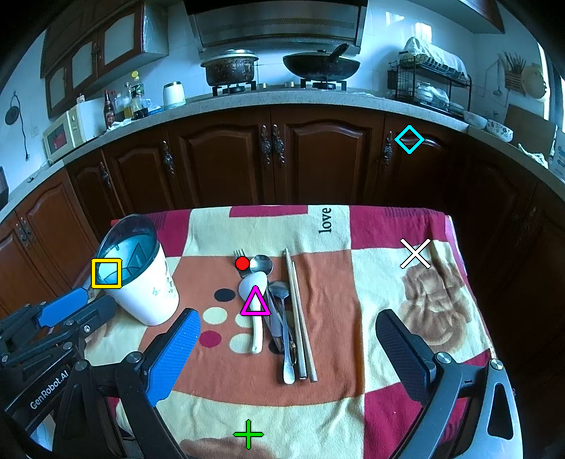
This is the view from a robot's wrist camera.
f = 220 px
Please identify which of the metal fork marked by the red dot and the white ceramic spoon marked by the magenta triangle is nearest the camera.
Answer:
white ceramic spoon
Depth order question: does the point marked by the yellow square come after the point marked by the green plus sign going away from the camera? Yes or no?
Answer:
Yes
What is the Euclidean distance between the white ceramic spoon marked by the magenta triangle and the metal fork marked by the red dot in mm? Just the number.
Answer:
96
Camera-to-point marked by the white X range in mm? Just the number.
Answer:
384
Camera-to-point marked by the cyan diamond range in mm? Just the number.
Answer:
638
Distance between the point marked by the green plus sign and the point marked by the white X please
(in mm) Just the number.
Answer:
421
